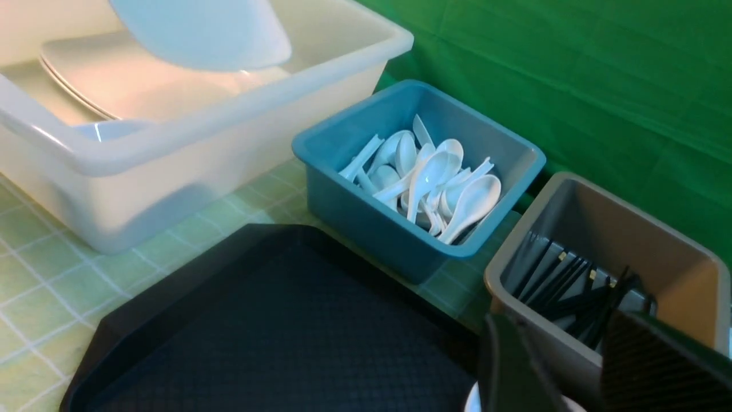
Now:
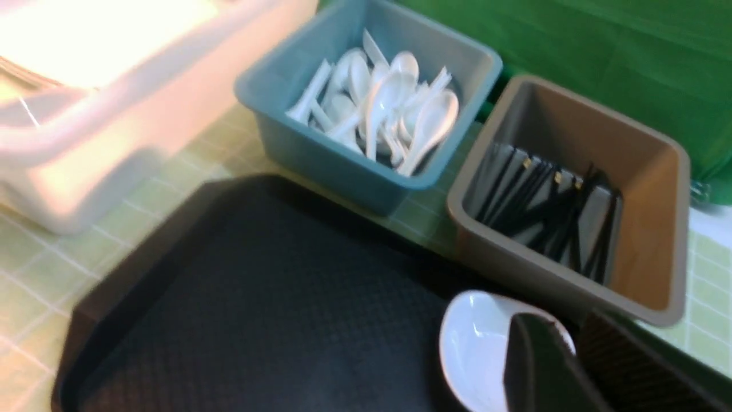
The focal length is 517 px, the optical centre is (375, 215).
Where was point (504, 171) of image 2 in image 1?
[539, 260]
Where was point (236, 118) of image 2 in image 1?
[285, 173]
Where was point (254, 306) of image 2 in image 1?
[276, 349]
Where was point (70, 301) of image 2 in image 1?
[97, 315]
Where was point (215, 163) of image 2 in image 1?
[259, 210]
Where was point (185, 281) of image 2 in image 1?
[212, 314]
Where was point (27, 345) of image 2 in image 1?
[46, 350]
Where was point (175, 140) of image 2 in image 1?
[228, 182]
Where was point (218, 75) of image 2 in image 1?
[279, 129]
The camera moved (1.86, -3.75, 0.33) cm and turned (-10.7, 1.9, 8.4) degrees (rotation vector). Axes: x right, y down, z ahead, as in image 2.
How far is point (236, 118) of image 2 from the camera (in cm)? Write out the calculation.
Same point in image 1: (285, 173)
Lens distortion: small
Corrected for the turn = (285, 173) rotated by (10.7, -1.9, -8.4) degrees = (252, 89)
Shift in y = 89 - 118 = -29 px
Pixels from centre = 89 - 215 = -126 px
Depth = (focal length * move down - pixels from centre * move ahead) / shift = (517 * (-3.75) - (-126) * 0.33) / (-29) = (-1938.75 - (-41.58)) / (-29) = -1897.17 / (-29) = 65.4 cm
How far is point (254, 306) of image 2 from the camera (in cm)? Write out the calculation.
Same point in image 1: (276, 349)
Lens distortion: small
Corrected for the turn = (276, 349) rotated by (10.7, -1.9, -8.4) degrees = (275, 264)
Shift in y = 264 - 306 = -42 px
Pixels from centre = 264 - 215 = 49 px
Depth = (focal length * move down - pixels from centre * move ahead) / shift = (517 * (-3.75) - 49 * 0.33) / (-42) = (-1938.75 - 16.17) / (-42) = -1954.92 / (-42) = 46.5 cm
